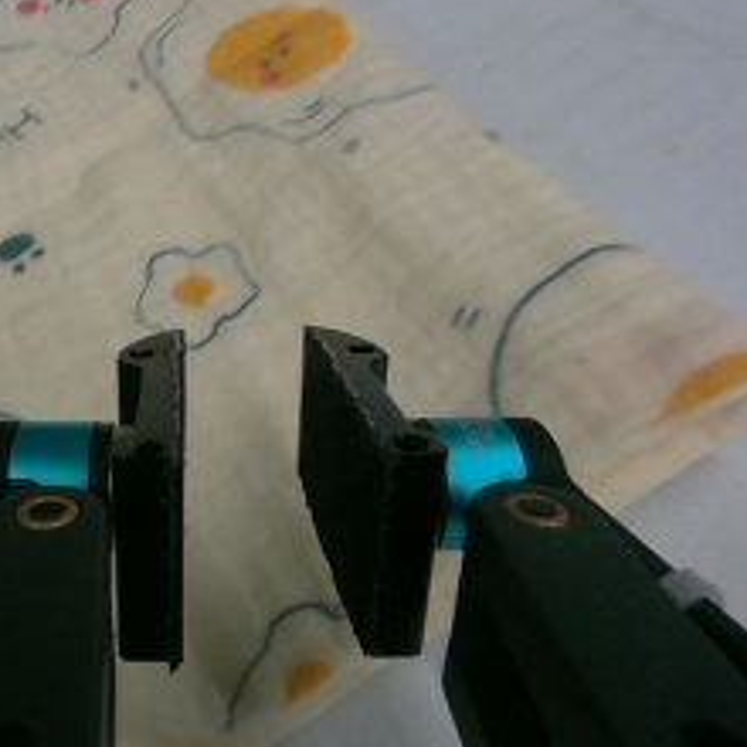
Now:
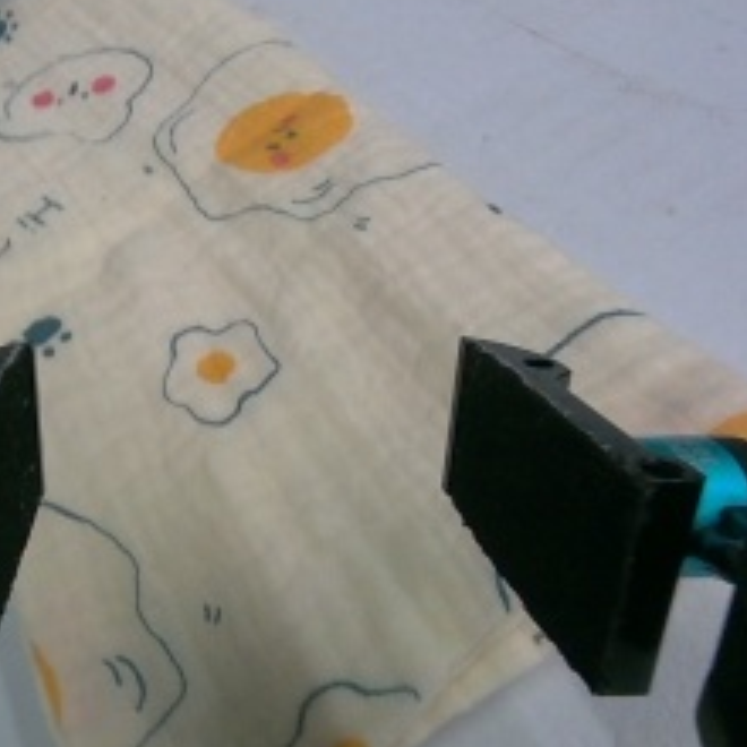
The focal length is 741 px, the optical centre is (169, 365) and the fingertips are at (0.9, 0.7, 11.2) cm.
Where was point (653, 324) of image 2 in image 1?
[648, 260]
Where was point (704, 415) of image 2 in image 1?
[695, 354]
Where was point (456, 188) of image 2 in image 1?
[452, 113]
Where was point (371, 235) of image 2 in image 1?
[361, 160]
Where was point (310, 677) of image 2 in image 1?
[280, 597]
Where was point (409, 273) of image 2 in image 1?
[398, 199]
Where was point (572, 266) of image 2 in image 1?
[568, 198]
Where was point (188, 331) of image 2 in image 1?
[166, 252]
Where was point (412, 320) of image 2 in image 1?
[399, 248]
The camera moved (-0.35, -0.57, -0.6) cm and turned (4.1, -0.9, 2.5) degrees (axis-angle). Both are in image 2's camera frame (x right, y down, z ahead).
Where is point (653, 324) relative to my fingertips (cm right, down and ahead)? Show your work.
Same point in image 1: (648, 260)
Lens distortion: small
With the camera's turn undone = (648, 260) rotated by (-4.1, 0.9, -2.5) degrees = (657, 292)
Parallax in y = 292 - 324 = -32 px
Pixels from centre = 292 - 365 = -73 px
Depth = (focal length * move down - pixels from centre * move ahead) / parallax = (741 * (-0.57) - (-73) * (-0.6)) / (-32) = (-422.37 - 43.8) / (-32) = -466.17 / (-32) = 14.6 cm
Right of the camera = (x - centre x) * depth / focal length = (653 - 169) * 14.6 / 741 = 9.5 cm
Down from the camera = (y - centre y) * depth / focal length = (324 - 365) * 14.6 / 741 = -0.8 cm
Offset = (right, down, depth) - fingertips = (9.5, -0.8, 14.6) - (0.9, 0.7, 11.2) = (8.6, -1.5, 3.4) cm
Would closing now pinch that exact spot? no
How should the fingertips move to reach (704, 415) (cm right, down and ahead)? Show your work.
Same point in image 1: (695, 354)
Lens distortion: small
With the camera's turn undone = (695, 354) rotated by (-4.1, 0.9, -2.5) degrees = (713, 384)
Parallax in y = 384 - 415 = -31 px
Pixels from centre = 384 - 365 = 19 px
Depth = (focal length * move down - pixels from centre * move ahead) / parallax = (741 * (-0.57) - 19 * (-0.6)) / (-31) = (-422.37 - (-11.4)) / (-31) = -410.97 / (-31) = 13.3 cm
Right of the camera = (x - centre x) * depth / focal length = (704 - 169) * 13.3 / 741 = 9.6 cm
Down from the camera = (y - centre y) * depth / focal length = (415 - 365) * 13.3 / 741 = 0.9 cm
Offset = (right, down, depth) - fingertips = (9.6, 0.9, 13.3) - (0.9, 0.7, 11.2) = (8.7, 0.2, 2.1) cm
Would closing now pinch that exact spot? no
